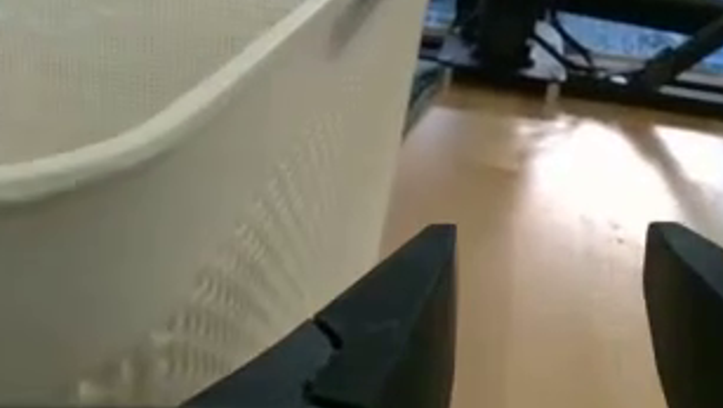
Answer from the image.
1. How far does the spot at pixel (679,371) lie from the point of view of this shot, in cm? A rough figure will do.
It's roughly 9 cm from the lens.
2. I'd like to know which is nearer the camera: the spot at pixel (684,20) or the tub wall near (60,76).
The closer one is the tub wall near (60,76).
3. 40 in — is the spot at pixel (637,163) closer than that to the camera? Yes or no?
Yes.
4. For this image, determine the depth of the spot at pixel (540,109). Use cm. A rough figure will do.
Looks like 71 cm.
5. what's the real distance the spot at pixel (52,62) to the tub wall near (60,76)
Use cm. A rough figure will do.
They're about 1 cm apart.
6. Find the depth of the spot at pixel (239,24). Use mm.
443 mm, roughly.
